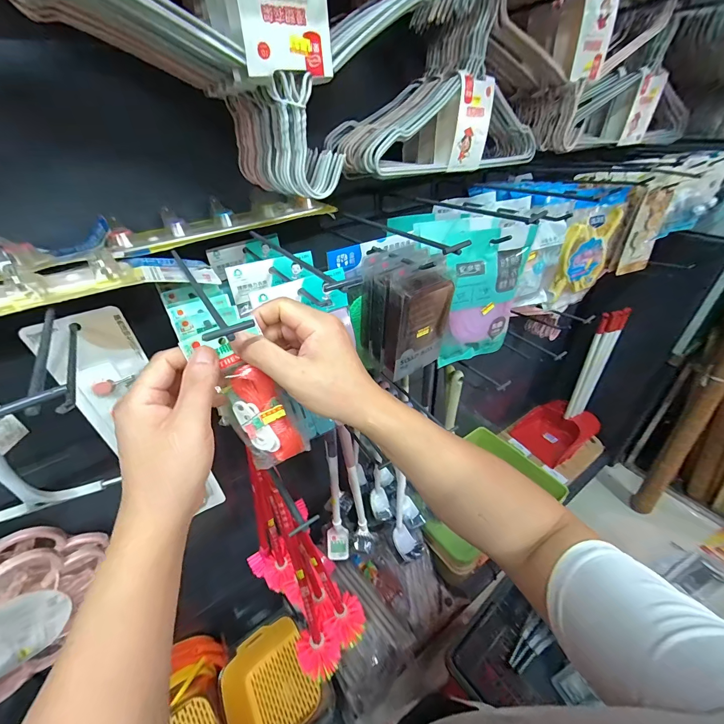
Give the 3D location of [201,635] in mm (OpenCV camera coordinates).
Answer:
(-504, 861, 1047)

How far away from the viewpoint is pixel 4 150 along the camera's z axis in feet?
1.231

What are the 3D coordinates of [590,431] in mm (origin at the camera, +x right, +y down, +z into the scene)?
(1233, 376, 1797)

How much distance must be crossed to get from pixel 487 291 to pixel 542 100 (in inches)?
18.08

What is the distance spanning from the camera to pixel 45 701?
0.643ft

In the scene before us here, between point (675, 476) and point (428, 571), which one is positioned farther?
point (675, 476)

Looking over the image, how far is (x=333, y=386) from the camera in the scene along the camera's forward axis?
0.270 m

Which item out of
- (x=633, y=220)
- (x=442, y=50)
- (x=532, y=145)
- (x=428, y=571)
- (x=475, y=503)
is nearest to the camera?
(x=475, y=503)

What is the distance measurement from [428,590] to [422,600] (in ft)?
0.189

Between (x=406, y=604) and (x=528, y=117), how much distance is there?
1372mm

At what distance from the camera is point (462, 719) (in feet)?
0.977

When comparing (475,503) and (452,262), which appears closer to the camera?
(475,503)

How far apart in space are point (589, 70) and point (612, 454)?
1.932 metres

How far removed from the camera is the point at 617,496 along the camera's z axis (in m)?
1.767

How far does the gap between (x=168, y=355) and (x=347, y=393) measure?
143 millimetres

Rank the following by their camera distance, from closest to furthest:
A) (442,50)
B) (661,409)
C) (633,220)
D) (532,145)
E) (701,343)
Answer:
1. (442,50)
2. (532,145)
3. (633,220)
4. (701,343)
5. (661,409)

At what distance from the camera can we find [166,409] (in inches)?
9.84

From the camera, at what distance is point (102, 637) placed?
0.205m

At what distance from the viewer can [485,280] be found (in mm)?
502

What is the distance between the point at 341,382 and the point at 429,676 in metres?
1.475

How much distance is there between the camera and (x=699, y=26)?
27.14 inches

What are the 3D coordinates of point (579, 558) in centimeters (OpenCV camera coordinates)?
(17.6, 15.9, 27.0)

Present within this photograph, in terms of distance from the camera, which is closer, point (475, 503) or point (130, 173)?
point (475, 503)
